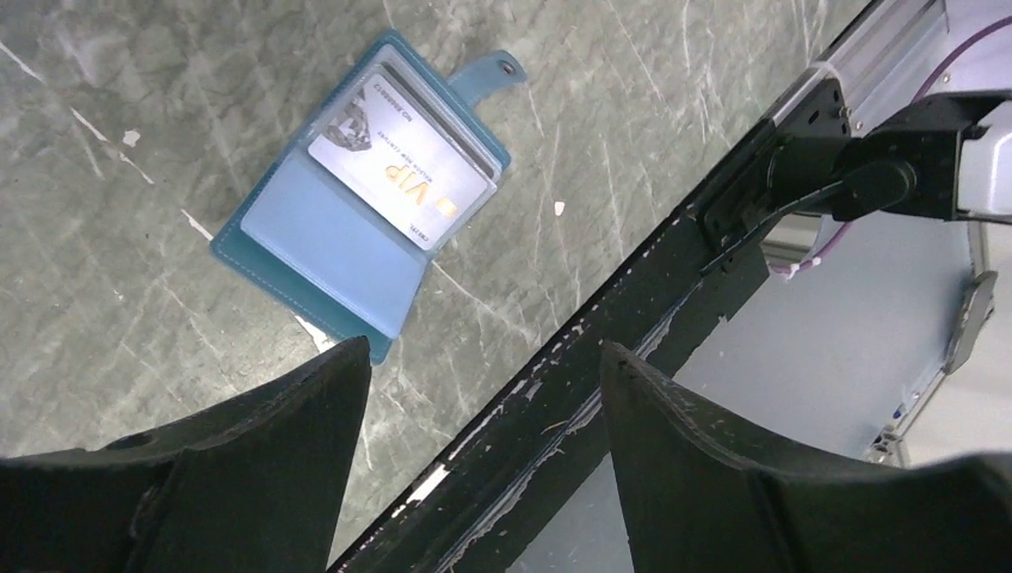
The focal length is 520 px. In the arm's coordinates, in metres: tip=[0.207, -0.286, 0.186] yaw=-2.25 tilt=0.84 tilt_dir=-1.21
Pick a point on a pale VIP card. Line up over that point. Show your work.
Pale VIP card: pixel (381, 148)
Where the gripper would land: (362, 278)
Gap right in the picture ≈ 0.016 m
Gap up in the picture ≈ 0.067 m
Picture right, in the arm's axes = (cos(yaw), sin(yaw)) = (cos(-2.25), sin(-2.25)) = (-0.628, -0.778)
Picture up, in the arm's axes = (-sin(yaw), cos(yaw)) = (0.778, -0.628)
Move = gap right × picture right + gap up × picture up = 0.016 × (-0.628, -0.778) + 0.067 × (0.778, -0.628) = (0.042, -0.055) m
Target = tip + move = (0.207, -0.286) + (0.042, -0.055) = (0.249, -0.341) m
Length of the move = √(0.042² + (-0.055)²) = 0.069 m
Already lined up (within 0.02 m)? 0.069 ≥ 0.02, so no
